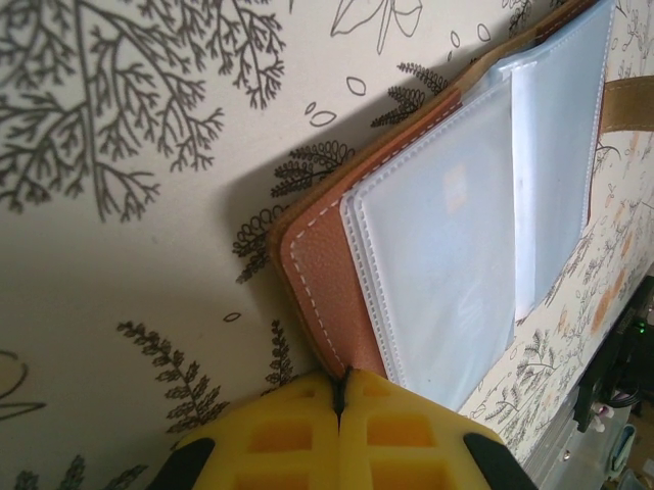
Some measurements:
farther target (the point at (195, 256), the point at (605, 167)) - The point at (605, 167)
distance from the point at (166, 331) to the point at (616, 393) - 43.2 cm
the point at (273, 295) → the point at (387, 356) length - 3.4 cm
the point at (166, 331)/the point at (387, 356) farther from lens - The point at (387, 356)
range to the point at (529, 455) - 27.5 cm
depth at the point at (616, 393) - 36.1 cm
